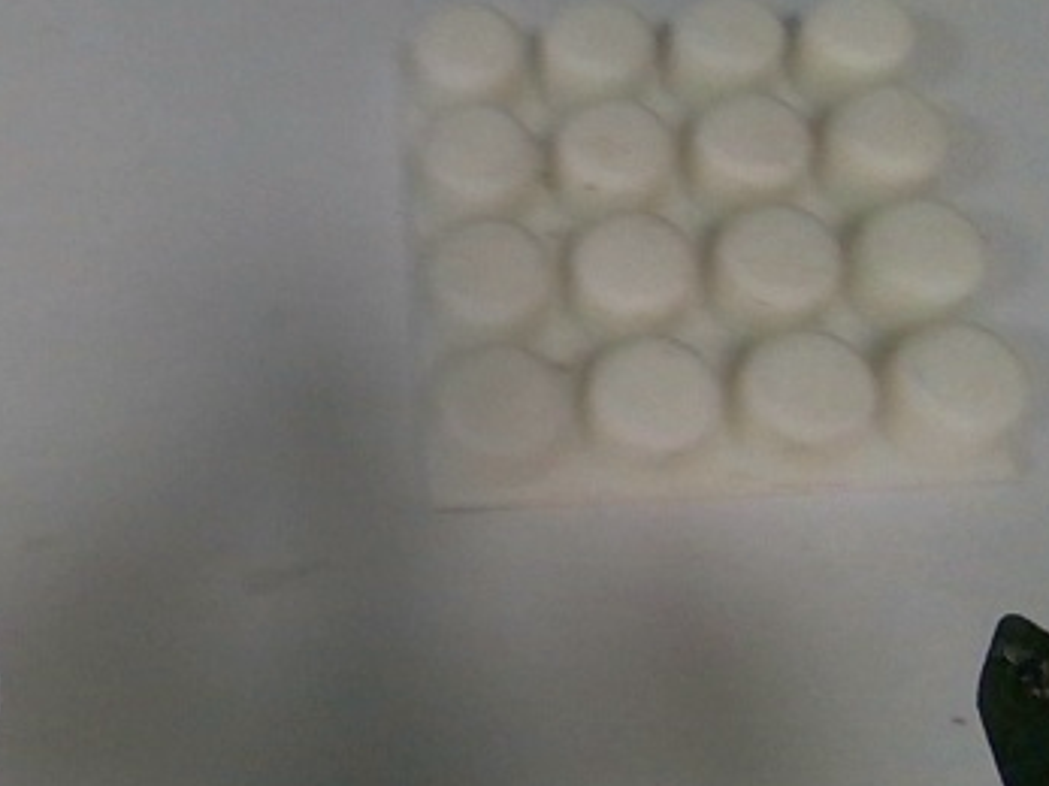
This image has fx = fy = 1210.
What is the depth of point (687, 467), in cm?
25.7
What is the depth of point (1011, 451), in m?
0.26
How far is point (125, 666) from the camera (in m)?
0.24
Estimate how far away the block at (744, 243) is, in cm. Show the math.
Physical size ≈ 12.4 cm
Edges: (417, 259), (981, 233)
Size in pixels = √((981 - 417)² + (259 - 233)²) = 565 px
Distance = focal length × physical size / size in pixels = 1210 × 12.4 / 565 = 26.6 cm
